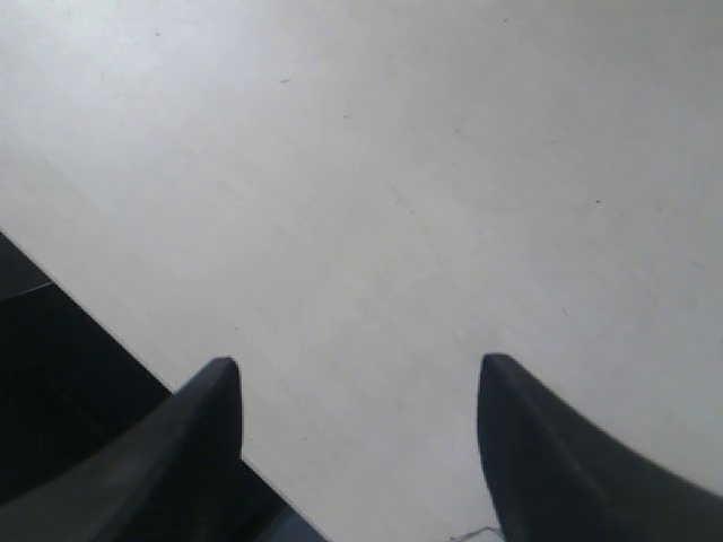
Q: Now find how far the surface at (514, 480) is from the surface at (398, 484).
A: The vector from the surface at (398, 484) to the surface at (514, 480) has a length of 19.2 cm.
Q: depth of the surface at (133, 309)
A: Measured from the camera, the surface at (133, 309) is 29.5 cm away.
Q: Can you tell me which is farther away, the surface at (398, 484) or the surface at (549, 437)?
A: Of the pair the surface at (398, 484) and the surface at (549, 437), the one farther out is the surface at (398, 484).
